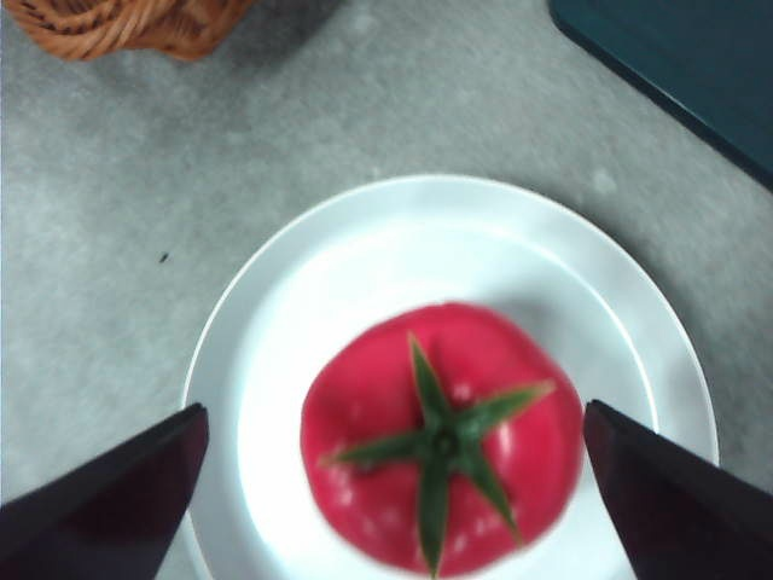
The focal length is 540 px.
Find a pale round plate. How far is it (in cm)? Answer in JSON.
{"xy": [362, 265], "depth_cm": 21.7}
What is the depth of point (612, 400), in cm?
18.6
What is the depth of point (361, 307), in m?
0.215
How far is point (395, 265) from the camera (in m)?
0.214
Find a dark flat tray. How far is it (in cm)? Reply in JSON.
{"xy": [676, 59], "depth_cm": 20.0}
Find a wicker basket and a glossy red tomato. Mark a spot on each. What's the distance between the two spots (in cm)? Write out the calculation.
Wicker basket: at (121, 24), depth: about 19.7 cm
Glossy red tomato: at (440, 435), depth: about 13.9 cm
Difference in the image plane: about 17.2 cm
Depth difference = 19.7 - 13.9 = 5.8 cm
Total distance = sqrt(difference in the image plane^2 + depth difference^2) = sqrt(17.2^2 + 5.8^2) = 18.2 cm
